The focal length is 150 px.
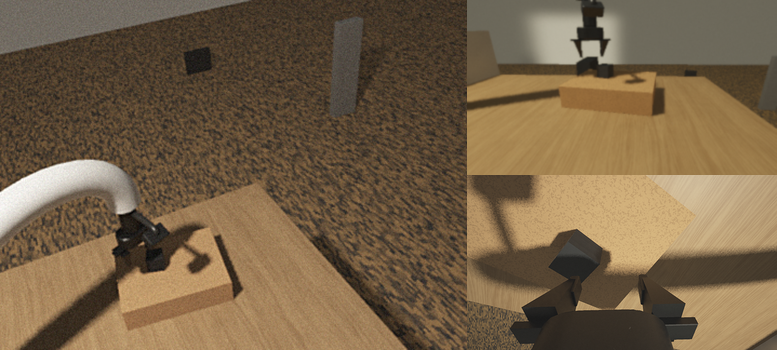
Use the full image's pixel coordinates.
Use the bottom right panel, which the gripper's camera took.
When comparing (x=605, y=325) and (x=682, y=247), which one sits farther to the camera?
(x=682, y=247)

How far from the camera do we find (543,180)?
0.501 feet

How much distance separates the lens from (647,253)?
0.203 metres

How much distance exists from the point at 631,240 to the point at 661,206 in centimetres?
5.4

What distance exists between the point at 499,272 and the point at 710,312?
1.572 ft

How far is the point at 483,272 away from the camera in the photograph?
0.930 feet

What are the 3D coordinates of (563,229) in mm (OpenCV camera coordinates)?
(-71, -40, 180)

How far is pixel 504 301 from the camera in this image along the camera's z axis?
32.4 cm

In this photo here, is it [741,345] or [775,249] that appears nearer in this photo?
[775,249]

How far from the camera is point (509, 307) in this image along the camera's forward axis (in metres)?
0.335

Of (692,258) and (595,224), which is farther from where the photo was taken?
(692,258)

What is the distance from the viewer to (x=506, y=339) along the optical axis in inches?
66.33

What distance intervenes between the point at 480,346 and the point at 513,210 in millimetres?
2436

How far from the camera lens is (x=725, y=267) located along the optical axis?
0.983 ft

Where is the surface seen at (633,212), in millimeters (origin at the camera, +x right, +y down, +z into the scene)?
(14, -59, 173)

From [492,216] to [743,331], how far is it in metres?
0.605

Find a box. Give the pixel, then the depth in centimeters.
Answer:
(562, 205), 16.6 centimeters

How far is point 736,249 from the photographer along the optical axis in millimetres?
280

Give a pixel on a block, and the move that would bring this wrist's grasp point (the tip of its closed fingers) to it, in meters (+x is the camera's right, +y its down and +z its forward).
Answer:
(577, 257), offset (-0.035, -0.025, 0.014)
